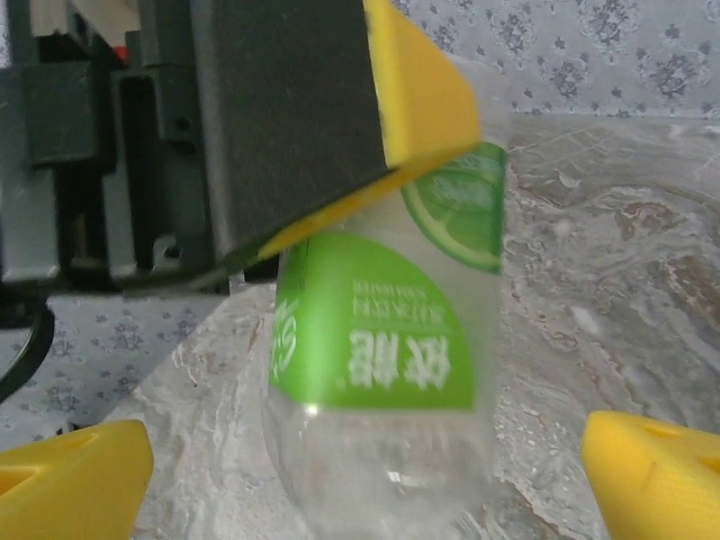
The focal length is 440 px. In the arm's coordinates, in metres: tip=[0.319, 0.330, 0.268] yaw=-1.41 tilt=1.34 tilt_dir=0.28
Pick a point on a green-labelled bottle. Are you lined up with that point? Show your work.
Green-labelled bottle: at (383, 371)
Spot straight below the gripper: (398, 469)
Gap right in the picture ≈ 0.005 m (measured parallel to the ground, though from here the point appears left of the landing spot)
Gap up in the picture ≈ 0.014 m
Picture right, in the arm's axes = (cos(yaw), sin(yaw)) = (cos(-1.41), sin(-1.41)) = (0.160, -0.987)
Picture up, in the arm's axes = (-sin(yaw), cos(yaw)) = (0.987, 0.160)
Move = gap right × picture right + gap up × picture up = 0.005 × (0.160, -0.987) + 0.014 × (0.987, 0.160) = (0.015, -0.003) m
Target = tip + move = (0.319, 0.330) + (0.015, -0.003) = (0.334, 0.327) m
Length of the move = √(0.015² + (-0.003)²) = 0.015 m
Lined up (within 0.02 m)? 0.015 < 0.02, so yes
